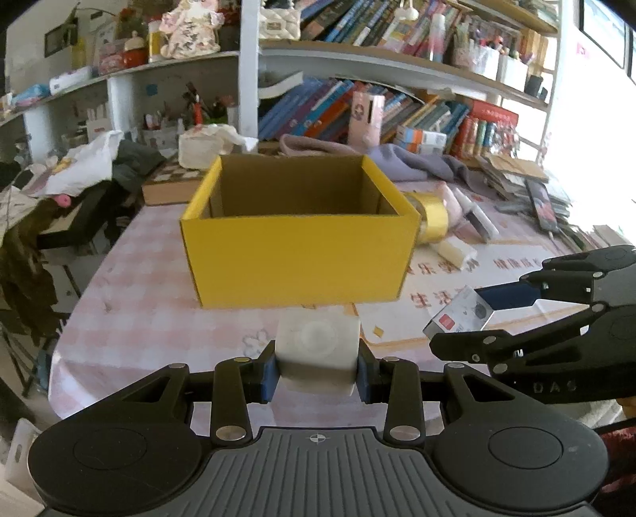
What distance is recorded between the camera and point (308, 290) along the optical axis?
1.070 ft

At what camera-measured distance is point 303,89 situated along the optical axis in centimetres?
67.8

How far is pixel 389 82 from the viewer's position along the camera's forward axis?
0.806m

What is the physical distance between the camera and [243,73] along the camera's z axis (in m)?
0.557

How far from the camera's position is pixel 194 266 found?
0.283 meters

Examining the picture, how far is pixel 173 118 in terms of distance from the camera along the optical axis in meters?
0.748

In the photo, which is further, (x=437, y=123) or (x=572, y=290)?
(x=437, y=123)

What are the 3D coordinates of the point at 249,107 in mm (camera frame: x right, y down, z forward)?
(-167, -401, 616)

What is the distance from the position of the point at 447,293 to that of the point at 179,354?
33.8 centimetres

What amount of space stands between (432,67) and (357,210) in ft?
1.669

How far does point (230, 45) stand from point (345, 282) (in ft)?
2.229

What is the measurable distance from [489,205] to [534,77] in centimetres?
51.4

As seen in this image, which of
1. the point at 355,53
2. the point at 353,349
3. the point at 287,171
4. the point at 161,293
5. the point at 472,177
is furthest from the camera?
the point at 472,177

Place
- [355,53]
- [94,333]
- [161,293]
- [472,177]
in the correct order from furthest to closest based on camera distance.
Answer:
[472,177] > [355,53] > [161,293] > [94,333]

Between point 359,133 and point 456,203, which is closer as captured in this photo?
point 456,203

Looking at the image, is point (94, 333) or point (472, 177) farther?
point (472, 177)

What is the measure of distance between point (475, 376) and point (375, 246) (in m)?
0.226

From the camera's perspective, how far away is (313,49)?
594mm

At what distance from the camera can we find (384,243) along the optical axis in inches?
11.76

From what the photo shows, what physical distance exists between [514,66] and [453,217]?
608mm

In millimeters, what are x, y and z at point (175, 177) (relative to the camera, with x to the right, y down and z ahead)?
(-284, -192, 513)

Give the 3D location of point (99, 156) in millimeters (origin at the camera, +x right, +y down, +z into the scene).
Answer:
(-505, -272, 505)

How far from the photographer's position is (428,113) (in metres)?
0.739
